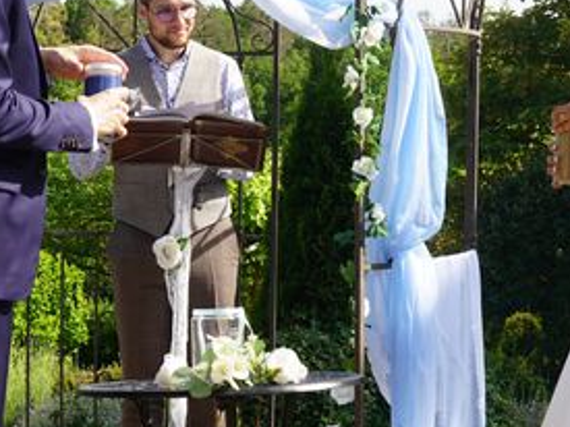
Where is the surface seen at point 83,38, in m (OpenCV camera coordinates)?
(-1.47, -1.28, 11.70)

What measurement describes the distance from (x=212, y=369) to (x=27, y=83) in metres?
0.84

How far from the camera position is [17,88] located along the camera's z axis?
353 cm

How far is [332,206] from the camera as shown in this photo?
8.90 metres

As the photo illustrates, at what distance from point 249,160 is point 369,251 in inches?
33.8

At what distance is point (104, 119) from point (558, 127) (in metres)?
1.17

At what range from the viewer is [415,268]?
557 centimetres

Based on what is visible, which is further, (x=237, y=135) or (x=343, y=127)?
(x=343, y=127)

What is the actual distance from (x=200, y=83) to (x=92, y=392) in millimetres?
2064

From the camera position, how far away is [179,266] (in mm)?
5452

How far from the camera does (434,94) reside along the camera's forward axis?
18.4ft

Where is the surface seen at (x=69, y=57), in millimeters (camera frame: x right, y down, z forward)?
(-558, -405, 4136)

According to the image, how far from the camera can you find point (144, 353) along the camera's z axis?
5732mm

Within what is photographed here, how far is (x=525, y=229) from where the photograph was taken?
1089 cm

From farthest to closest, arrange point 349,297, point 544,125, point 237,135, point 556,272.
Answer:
1. point 544,125
2. point 556,272
3. point 349,297
4. point 237,135

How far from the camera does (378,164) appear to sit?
217 inches

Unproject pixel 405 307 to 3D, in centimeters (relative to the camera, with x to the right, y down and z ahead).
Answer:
(42, 33, 555)

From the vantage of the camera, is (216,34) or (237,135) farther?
(216,34)

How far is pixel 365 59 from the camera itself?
5466 millimetres

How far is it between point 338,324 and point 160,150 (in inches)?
160

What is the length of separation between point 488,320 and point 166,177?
20.1 feet

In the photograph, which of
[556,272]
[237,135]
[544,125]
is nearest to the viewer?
[237,135]

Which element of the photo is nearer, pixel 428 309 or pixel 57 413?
pixel 428 309
